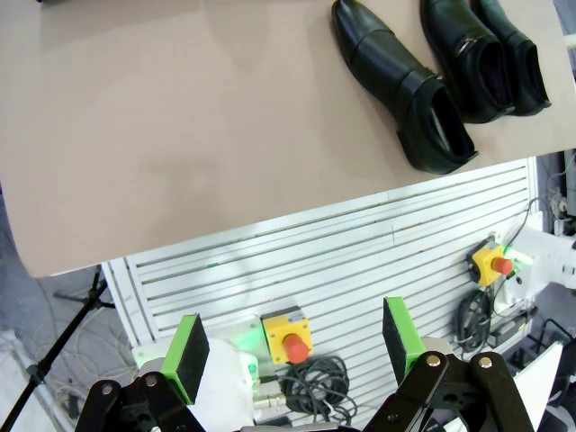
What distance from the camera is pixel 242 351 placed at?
1.828 feet

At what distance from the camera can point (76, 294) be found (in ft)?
3.752

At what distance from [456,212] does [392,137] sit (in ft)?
1.090

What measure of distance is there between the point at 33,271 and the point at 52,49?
0.936ft

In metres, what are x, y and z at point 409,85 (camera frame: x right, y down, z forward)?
(0.138, -0.159, 0.346)

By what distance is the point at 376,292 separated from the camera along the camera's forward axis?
0.634 meters

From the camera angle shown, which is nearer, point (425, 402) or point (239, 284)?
point (425, 402)

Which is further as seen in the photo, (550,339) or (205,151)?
(550,339)

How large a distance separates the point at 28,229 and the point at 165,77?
10.14 inches

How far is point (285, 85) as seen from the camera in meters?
0.386

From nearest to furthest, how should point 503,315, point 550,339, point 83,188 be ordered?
point 83,188
point 503,315
point 550,339

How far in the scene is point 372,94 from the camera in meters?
0.409

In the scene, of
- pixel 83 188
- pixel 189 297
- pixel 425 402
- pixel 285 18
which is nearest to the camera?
pixel 425 402

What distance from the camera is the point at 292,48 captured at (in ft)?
1.247

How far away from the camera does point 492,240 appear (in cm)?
68.3

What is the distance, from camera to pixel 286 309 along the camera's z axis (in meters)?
0.584

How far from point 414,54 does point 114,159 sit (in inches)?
17.41

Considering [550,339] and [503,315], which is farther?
[550,339]

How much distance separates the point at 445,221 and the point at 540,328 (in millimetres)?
2471

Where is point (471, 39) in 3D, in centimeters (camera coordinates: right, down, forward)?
(25.8, -26.1, 36.8)

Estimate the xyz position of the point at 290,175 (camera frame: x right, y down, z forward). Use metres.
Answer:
(-0.001, -0.056, 0.406)

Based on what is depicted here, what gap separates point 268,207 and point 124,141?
7.64 inches

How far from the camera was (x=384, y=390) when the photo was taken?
68.9cm
